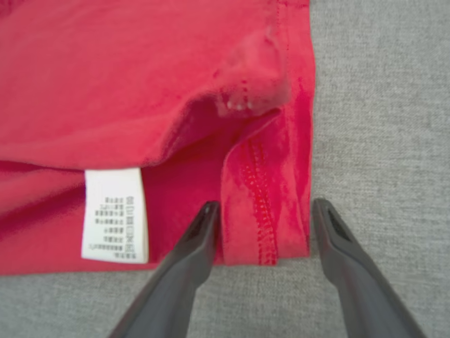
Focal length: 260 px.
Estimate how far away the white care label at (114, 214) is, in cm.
9.0
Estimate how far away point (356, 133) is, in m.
0.111
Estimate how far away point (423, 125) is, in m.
0.107
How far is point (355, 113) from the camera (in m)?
0.114
